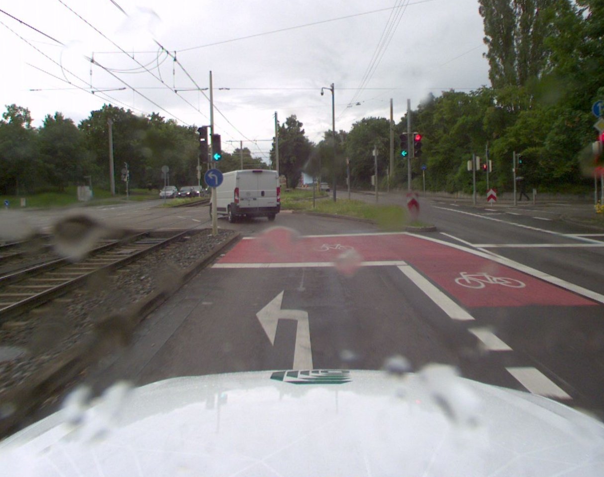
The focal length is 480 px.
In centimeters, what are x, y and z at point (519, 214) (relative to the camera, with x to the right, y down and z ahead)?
(982, -112, 2191)

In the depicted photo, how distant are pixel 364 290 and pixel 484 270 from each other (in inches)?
105

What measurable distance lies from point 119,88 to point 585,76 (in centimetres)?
1817

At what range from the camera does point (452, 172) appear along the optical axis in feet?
139

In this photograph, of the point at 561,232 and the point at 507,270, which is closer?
the point at 507,270

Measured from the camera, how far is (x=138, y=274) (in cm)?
897

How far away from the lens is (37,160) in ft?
164

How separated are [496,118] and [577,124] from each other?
776 inches

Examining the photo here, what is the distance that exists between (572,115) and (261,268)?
1601 cm

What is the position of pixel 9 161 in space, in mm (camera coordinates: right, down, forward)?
(-30093, -7862, 49114)

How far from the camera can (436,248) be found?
11.4 metres

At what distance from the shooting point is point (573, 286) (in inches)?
282

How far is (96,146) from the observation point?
227 feet

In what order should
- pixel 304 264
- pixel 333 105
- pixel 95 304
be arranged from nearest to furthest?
pixel 95 304 < pixel 304 264 < pixel 333 105

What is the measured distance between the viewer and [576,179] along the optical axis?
122 ft

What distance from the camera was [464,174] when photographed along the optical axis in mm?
40006

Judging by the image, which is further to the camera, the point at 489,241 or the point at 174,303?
the point at 489,241

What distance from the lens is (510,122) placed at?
125ft

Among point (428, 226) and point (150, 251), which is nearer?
point (150, 251)

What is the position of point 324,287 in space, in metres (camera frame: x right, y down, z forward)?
(0.33, 0.69, 7.34)

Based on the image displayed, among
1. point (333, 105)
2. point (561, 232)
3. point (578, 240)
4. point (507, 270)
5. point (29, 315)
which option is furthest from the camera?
point (333, 105)

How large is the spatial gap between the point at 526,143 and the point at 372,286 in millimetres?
34189

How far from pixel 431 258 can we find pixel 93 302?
630cm
